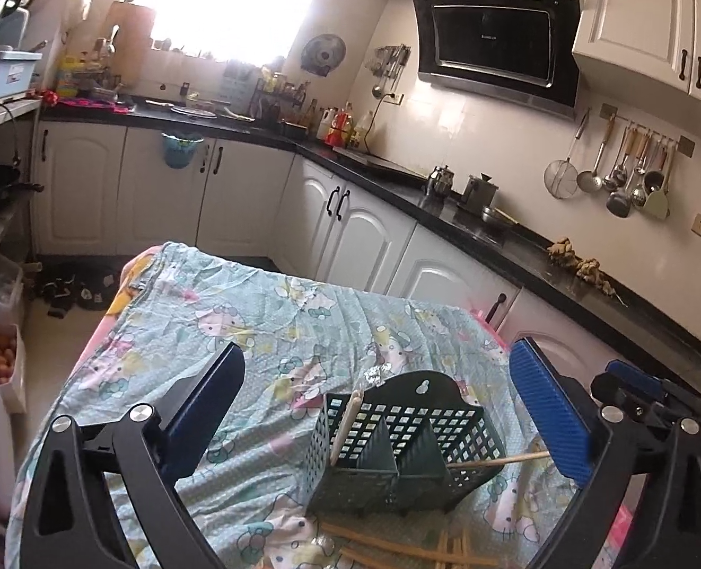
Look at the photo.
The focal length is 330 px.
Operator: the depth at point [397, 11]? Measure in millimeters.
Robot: Approximately 1620 mm.
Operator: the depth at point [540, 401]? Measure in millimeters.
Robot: Approximately 89 mm.
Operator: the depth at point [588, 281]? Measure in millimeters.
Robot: Approximately 895 mm.
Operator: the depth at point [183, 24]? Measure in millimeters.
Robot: Approximately 1198 mm.
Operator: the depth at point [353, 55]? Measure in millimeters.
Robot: Approximately 1810 mm.
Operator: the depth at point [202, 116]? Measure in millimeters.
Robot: Approximately 1264 mm.
